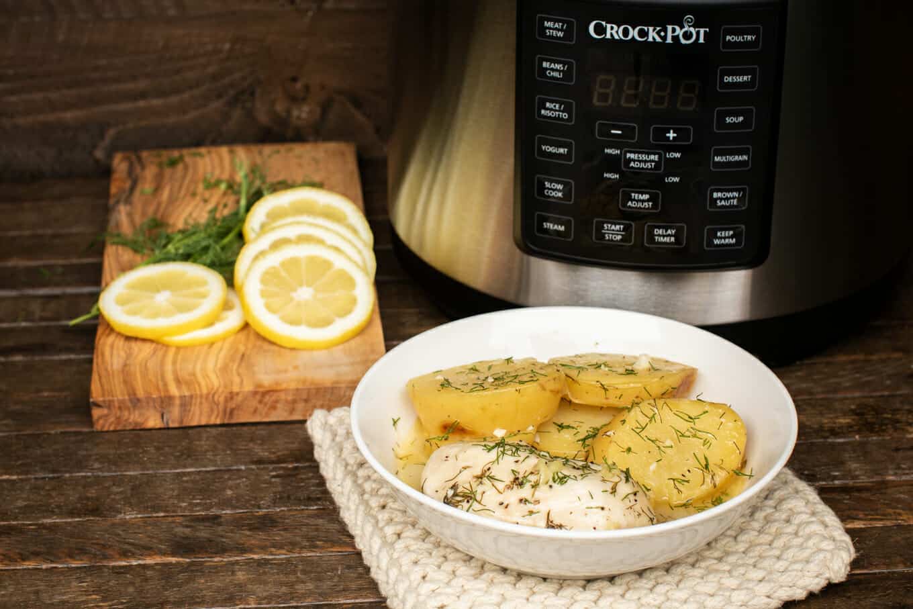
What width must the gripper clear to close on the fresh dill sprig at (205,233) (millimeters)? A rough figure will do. 75 millimeters
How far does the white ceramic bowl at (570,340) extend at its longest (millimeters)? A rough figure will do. 184 millimeters
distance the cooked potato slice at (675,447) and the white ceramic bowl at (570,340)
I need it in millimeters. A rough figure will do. 99 millimeters
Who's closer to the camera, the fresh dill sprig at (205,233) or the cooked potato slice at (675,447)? The cooked potato slice
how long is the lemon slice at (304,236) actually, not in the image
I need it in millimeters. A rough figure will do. 66 millimeters
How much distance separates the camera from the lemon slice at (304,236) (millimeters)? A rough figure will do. 834 millimeters
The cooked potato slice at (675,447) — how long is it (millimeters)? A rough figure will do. 60 millimeters
